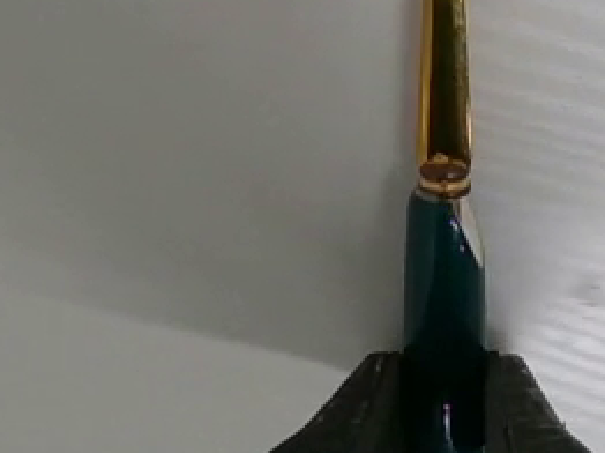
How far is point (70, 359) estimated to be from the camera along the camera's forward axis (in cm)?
15.7

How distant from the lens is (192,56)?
131 mm

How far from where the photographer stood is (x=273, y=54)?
0.130 m

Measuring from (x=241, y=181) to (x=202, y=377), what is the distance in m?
0.037

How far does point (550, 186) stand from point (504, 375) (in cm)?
3.0

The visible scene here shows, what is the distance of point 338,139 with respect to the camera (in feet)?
0.442

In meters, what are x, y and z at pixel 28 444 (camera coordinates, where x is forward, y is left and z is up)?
(0.166, 0.047, -0.038)

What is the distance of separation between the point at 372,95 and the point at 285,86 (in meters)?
0.012

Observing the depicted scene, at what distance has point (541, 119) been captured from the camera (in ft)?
0.424

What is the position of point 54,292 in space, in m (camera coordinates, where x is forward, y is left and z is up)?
(0.151, 0.038, -0.011)

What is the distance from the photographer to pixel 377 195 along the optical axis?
0.452ft

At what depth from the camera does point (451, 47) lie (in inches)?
4.80

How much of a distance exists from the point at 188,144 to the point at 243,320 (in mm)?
31

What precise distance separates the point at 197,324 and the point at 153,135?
3.2 cm

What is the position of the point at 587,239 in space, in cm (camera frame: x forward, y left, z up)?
(13.7, -4.5, -0.2)

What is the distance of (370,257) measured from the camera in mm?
142

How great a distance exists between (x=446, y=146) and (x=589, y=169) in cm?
2.4

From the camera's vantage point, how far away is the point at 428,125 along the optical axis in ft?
0.416
